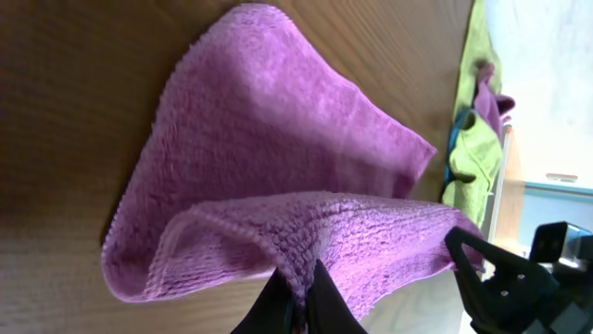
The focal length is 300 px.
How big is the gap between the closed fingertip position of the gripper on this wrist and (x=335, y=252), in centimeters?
5.7

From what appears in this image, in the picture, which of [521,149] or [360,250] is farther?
[521,149]

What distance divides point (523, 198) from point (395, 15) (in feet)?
7.349

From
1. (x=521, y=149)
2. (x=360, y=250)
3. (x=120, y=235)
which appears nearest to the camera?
(x=120, y=235)

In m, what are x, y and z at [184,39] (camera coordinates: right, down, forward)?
(-0.051, -0.058, 0.135)

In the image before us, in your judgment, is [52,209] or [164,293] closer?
[52,209]

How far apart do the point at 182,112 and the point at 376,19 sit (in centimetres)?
20.6

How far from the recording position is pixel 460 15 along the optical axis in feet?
1.506

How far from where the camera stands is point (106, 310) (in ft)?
0.405

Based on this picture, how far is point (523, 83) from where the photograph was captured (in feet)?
2.705

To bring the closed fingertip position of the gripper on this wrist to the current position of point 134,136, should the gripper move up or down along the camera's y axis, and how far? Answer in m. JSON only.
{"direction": "up", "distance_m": 0.046}

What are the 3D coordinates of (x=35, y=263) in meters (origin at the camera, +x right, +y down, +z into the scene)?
(-0.092, 0.034, 0.104)

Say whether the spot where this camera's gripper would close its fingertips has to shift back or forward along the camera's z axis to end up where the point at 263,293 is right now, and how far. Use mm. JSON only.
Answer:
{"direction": "back", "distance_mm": 25}

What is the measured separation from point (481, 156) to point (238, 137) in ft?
1.633

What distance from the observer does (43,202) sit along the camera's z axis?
0.340 ft

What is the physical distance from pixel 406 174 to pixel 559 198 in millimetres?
3142

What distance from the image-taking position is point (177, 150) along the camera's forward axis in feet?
0.442

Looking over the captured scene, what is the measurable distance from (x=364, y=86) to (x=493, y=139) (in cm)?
37.6

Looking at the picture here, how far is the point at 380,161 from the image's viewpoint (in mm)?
276

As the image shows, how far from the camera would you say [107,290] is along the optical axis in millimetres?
123

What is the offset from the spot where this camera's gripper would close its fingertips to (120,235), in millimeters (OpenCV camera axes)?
(-71, -6, 26)

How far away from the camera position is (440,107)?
437mm

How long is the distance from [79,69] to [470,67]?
22.45 inches

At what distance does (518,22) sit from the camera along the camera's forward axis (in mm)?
600

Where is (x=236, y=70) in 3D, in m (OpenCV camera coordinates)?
(-0.031, -0.049, 0.150)

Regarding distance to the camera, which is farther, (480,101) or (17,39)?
(480,101)

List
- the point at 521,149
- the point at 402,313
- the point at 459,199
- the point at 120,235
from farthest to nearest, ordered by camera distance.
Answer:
1. the point at 521,149
2. the point at 459,199
3. the point at 402,313
4. the point at 120,235
